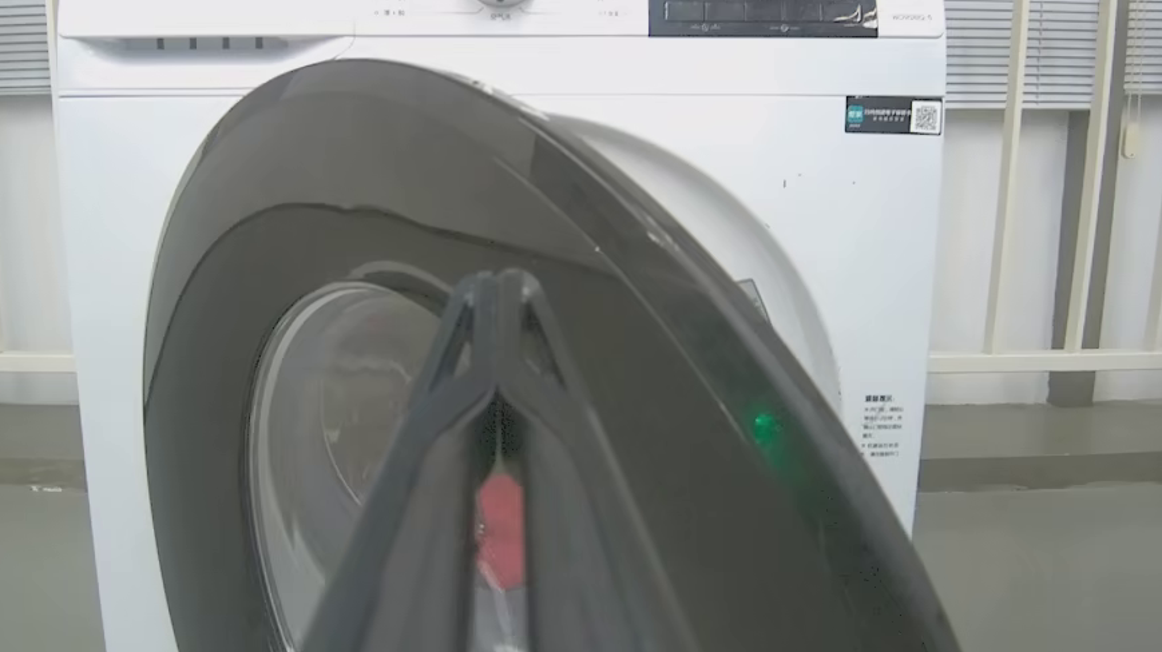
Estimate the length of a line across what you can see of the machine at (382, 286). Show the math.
Actual span ≈ 59.1 cm
Opposite edges: (69, 288), (931, 283)
Span in the image = sqrt((931 - 69)^2 + (288 - 283)^2) = 862 px
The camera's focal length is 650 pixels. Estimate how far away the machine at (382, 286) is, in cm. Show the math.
Distance from the camera = focal length * actual span / span in the image = 650 * 59.1 / 862 = 44.6 cm
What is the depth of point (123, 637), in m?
0.480
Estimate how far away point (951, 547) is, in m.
1.107
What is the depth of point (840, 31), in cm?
42.0
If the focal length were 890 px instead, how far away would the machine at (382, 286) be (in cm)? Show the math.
Distance from the camera = focal length * actual span / span in the image = 890 * 59.1 / 862 = 61.0 cm
